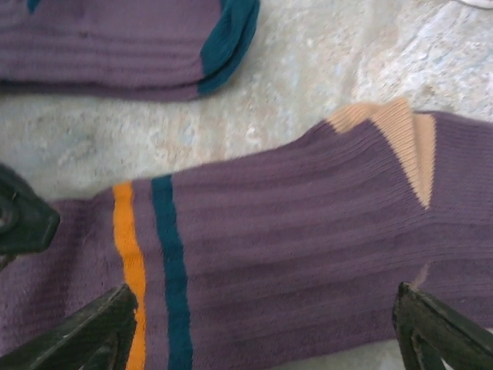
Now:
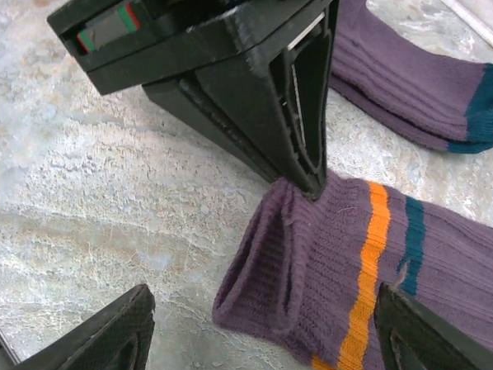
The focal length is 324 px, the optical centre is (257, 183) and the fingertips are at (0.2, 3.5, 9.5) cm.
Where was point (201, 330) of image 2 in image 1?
out of view
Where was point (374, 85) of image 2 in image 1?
[108, 71]
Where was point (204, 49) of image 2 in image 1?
out of view
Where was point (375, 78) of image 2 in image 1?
[109, 62]
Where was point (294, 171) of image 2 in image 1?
out of view
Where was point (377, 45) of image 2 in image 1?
[111, 17]
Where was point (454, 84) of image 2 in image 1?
[201, 9]
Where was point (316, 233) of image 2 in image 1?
[67, 277]
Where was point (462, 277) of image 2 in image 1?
[229, 232]
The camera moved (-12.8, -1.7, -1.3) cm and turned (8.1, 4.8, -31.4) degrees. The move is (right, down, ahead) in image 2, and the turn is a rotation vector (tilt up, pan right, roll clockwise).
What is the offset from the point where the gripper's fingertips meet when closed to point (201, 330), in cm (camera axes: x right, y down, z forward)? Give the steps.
In image 1: out of view, so can't triangulate
Estimated depth ≈ 12.5 cm
Right of the camera = (x - centre x) * depth / focal length = (201 - 257) * 12.5 / 324 = -2.2 cm
Down from the camera = (y - centre y) * depth / focal length = (330 - 183) * 12.5 / 324 = 5.7 cm
Offset = (right, down, depth) - fingertips = (-2.2, 5.7, 12.5) - (0.2, 3.5, 9.5) = (-2.4, 2.2, 3.0) cm
Between the fingers? no
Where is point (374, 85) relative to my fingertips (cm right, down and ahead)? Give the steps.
In image 1: (108, 71)
Lens distortion: small
With the camera's turn undone = (108, 71) rotated by (-8.1, -4.8, 31.4) degrees = (152, 49)
Shift in x = 152 - 374 = -222 px
Pixels from centre = 152 - 257 = -105 px
Depth = (focal length * move right - pixels from centre * move ahead) / shift = (324 * (-12.8) - (-105) * (-1.3)) / (-222) = (-4147.2 - 136.5) / (-222) = -4283.7 / (-222) = 19.3 cm
Right of the camera = (x - centre x) * depth / focal length = (374 - 257) * 19.3 / 324 = 7.0 cm
Down from the camera = (y - centre y) * depth / focal length = (85 - 183) * 19.3 / 324 = -5.8 cm
Offset = (right, down, depth) - fingertips = (7.0, -5.8, 19.3) - (0.2, 3.5, 9.5) = (6.8, -9.3, 9.8) cm
Between the fingers? no
